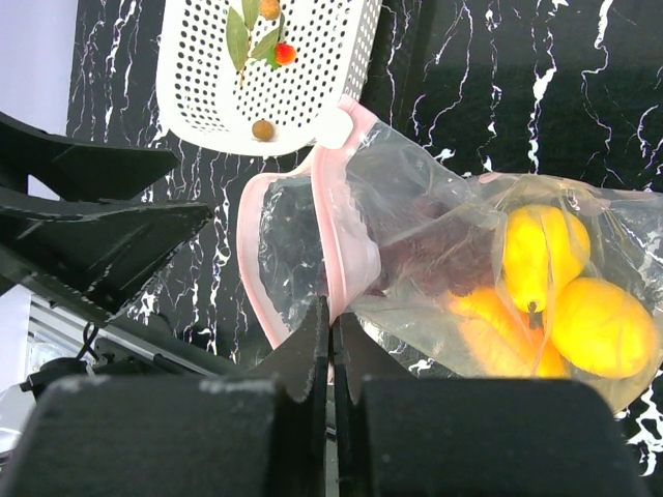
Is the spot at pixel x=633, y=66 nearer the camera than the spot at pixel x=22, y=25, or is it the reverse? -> the spot at pixel x=633, y=66
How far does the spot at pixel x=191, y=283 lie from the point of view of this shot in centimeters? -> 55cm
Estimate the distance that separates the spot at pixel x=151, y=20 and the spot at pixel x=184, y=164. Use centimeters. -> 22cm
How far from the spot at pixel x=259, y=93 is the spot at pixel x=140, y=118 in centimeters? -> 22cm
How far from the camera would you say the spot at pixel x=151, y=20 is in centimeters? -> 58cm
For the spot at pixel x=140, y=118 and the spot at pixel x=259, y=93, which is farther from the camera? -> the spot at pixel x=140, y=118
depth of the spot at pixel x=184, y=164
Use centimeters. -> 55cm
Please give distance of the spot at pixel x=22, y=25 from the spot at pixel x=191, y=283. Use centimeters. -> 50cm
